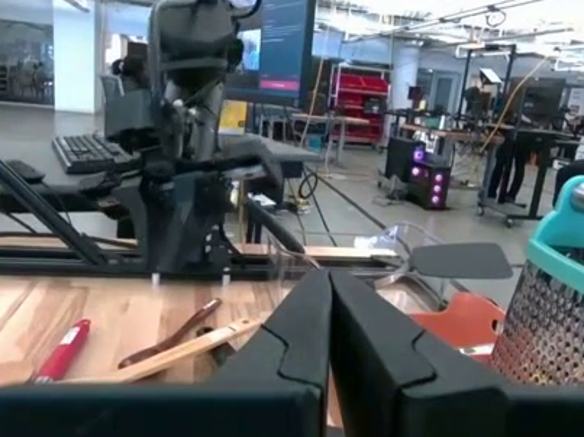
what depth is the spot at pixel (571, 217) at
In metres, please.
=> 0.383 m.
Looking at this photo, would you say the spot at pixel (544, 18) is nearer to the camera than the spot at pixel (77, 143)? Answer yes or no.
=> No.
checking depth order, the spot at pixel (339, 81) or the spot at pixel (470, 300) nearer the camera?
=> The spot at pixel (470, 300).
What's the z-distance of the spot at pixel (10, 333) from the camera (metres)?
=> 0.534 m.
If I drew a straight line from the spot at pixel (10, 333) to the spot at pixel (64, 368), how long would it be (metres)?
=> 0.114 m.
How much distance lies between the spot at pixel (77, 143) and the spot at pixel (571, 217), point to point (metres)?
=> 1.192 m.
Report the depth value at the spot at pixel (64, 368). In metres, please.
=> 0.471 m.
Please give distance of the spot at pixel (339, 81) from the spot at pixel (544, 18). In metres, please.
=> 2.260 m.
